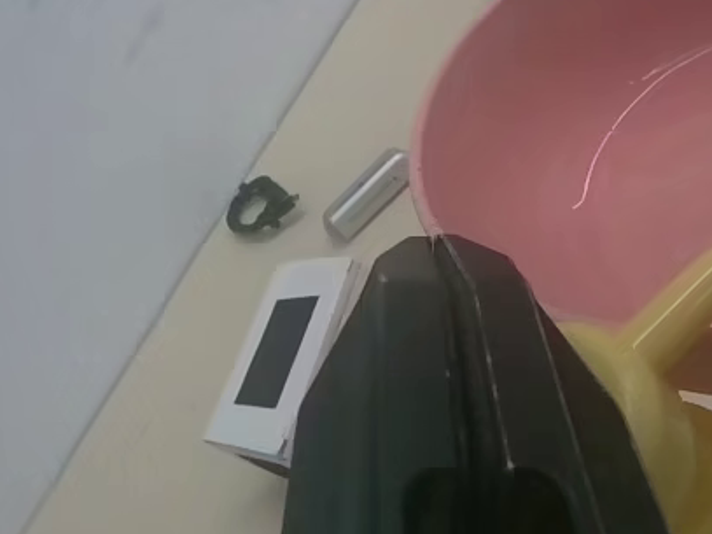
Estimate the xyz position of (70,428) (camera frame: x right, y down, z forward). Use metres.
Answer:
(-0.227, 0.128, 0.569)

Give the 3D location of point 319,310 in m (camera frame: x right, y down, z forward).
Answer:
(-0.018, 0.022, 0.352)

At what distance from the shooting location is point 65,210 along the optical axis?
54.1 centimetres

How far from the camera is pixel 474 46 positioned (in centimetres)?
19.5

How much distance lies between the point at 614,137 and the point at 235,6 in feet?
1.622

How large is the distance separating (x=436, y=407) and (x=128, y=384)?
0.530 metres

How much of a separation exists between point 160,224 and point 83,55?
14.7cm

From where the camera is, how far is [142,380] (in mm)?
541

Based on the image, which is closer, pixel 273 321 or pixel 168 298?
pixel 273 321

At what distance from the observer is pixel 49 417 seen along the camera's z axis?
556 mm

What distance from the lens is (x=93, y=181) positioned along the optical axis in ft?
1.811

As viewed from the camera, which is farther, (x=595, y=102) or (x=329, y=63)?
(x=329, y=63)

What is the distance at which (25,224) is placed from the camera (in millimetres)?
524

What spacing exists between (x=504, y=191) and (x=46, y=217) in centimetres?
44.1

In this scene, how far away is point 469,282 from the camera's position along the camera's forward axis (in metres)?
0.075

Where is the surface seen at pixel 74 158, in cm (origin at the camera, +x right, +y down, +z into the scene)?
(-21.9, -8.5, 54.1)

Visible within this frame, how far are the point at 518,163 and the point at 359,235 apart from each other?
26.8 cm

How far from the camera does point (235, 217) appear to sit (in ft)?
1.823

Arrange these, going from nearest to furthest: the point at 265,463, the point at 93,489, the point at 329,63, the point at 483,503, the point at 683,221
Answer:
the point at 483,503
the point at 683,221
the point at 265,463
the point at 93,489
the point at 329,63

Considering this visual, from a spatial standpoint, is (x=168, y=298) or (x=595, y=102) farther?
(x=168, y=298)

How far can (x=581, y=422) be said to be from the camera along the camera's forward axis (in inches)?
2.46

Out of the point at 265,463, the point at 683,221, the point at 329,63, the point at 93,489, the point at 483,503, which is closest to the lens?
the point at 483,503
